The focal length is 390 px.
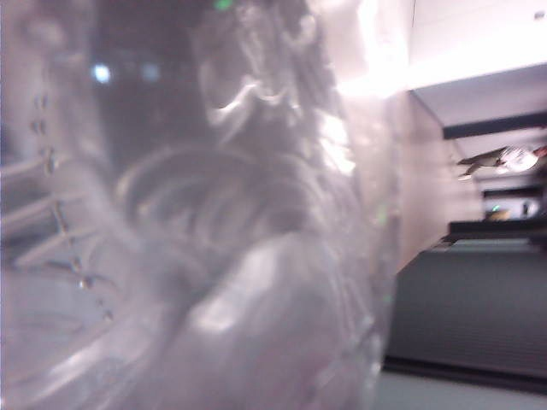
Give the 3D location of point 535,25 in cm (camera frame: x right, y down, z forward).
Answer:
(261.5, -181.8, 394.0)

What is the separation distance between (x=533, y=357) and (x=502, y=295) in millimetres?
989

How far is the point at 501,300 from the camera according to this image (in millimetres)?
2493

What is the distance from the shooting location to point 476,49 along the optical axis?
418.4 cm

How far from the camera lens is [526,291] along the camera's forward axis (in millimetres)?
2628

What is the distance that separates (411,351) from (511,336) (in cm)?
52.7

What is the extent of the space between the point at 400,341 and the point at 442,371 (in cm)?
31.2

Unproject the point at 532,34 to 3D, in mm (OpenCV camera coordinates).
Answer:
(2583, -1719, 3938)

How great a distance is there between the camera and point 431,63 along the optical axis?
14.409 feet

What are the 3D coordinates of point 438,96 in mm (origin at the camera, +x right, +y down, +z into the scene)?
(1911, -1290, 4675)

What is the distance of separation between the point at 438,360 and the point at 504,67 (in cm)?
349.8

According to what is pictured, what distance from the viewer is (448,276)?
3.230 meters

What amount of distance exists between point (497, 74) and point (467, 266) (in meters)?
2.139

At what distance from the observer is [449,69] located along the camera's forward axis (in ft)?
14.054

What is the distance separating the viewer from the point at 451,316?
2.287m

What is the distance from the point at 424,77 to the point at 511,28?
945mm

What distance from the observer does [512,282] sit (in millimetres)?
2894

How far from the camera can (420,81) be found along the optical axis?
14.491ft
